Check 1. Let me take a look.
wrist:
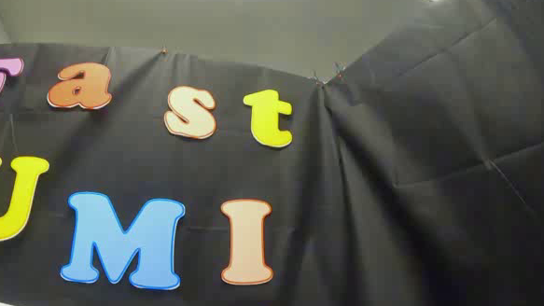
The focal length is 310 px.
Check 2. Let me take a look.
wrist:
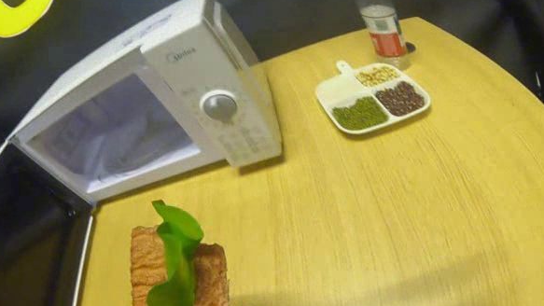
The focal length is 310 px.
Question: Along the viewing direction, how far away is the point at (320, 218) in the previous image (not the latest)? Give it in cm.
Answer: 98.7 centimeters

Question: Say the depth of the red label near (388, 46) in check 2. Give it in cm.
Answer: 45.1 centimeters

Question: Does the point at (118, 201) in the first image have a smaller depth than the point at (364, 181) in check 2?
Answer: no

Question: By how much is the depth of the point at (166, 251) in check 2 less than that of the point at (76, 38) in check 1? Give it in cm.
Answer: 195.0 centimeters

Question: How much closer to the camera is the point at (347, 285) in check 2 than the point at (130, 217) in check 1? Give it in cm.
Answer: 48.9 centimeters

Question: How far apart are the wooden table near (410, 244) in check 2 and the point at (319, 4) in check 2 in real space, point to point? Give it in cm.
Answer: 60.3 centimeters

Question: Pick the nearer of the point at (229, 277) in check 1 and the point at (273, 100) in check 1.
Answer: the point at (229, 277) in check 1

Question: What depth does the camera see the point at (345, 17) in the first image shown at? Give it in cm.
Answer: 210.6 centimeters

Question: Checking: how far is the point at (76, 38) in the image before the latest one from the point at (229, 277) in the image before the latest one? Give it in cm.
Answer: 253.6 centimeters

